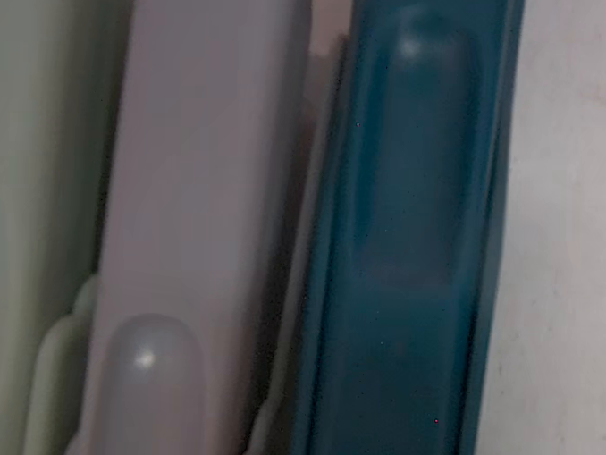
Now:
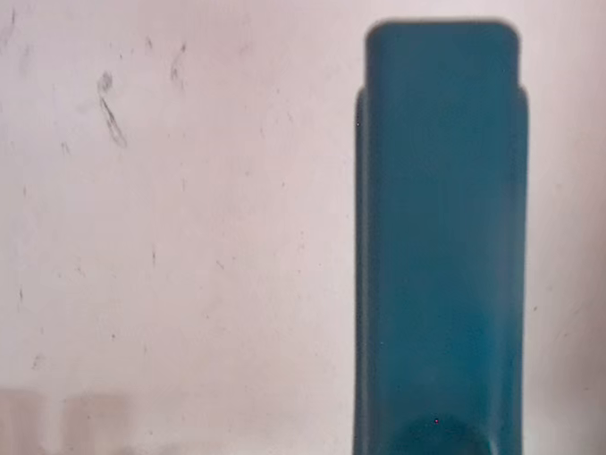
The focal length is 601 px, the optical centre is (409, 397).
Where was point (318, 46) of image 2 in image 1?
out of view
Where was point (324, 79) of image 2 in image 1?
out of view
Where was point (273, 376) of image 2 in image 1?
out of view
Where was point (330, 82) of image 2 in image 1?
out of view
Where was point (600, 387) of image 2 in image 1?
out of view
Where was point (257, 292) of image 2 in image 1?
out of view
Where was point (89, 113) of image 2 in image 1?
out of view
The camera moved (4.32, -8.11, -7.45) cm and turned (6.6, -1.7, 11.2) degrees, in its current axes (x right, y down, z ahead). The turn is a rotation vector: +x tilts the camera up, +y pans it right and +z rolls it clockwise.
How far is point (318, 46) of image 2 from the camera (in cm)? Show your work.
Match in image 1: out of view, so can't triangulate
Estimated depth ≈ 19.9 cm
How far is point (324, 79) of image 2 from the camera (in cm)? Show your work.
Match in image 1: out of view, so can't triangulate
Estimated depth ≈ 19.9 cm
